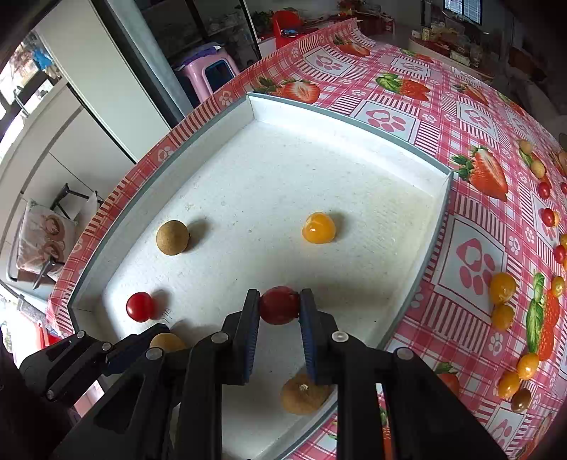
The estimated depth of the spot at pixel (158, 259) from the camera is 165 millimetres.
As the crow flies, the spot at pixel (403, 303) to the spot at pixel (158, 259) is 180 millimetres.
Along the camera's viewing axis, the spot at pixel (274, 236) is 154 millimetres out.
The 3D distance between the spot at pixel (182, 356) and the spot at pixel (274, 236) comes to 102 millimetres.
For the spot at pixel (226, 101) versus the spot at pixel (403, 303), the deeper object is the spot at pixel (226, 101).
